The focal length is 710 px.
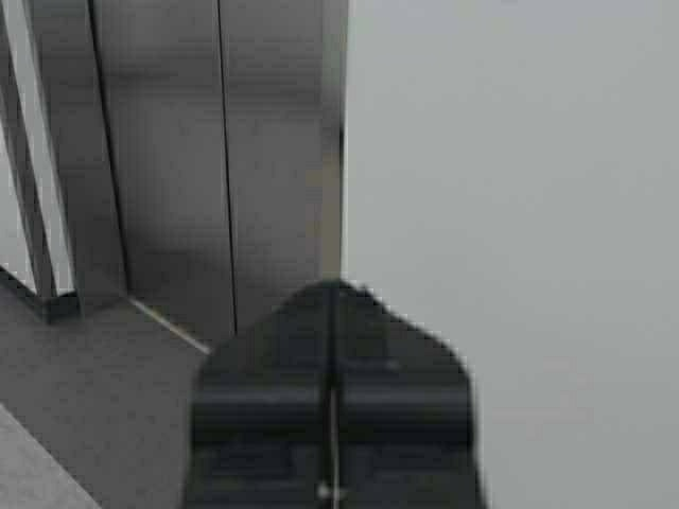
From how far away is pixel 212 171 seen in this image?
1.79 m

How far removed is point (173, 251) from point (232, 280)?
26.2 centimetres

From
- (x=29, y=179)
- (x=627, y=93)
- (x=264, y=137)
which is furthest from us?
(x=29, y=179)

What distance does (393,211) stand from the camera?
106.0cm

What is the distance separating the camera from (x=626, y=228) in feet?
2.70

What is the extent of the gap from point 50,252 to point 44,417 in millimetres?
549

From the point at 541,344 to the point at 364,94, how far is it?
432mm

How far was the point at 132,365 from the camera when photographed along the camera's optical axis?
2053mm

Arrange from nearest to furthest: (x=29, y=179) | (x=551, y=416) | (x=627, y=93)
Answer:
(x=627, y=93) < (x=551, y=416) < (x=29, y=179)

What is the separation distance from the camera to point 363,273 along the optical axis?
1.15 metres

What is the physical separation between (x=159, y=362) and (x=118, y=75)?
0.82 m

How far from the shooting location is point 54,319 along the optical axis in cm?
223.3

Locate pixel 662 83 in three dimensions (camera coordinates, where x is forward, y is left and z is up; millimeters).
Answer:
(745, -340, 201)

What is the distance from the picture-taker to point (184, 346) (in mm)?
2145

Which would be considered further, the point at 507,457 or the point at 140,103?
the point at 140,103

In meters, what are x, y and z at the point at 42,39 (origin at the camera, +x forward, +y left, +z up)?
(1.858, 0.780, 0.615)

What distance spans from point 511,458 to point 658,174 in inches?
19.42

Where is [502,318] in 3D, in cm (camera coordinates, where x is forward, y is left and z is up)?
(98.9, -22.7, -6.3)

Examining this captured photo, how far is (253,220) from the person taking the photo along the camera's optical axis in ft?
5.73

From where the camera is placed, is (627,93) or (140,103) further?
(140,103)

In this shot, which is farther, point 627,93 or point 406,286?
point 406,286

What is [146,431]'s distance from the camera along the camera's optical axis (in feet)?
5.95

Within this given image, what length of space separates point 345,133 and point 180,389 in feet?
3.71
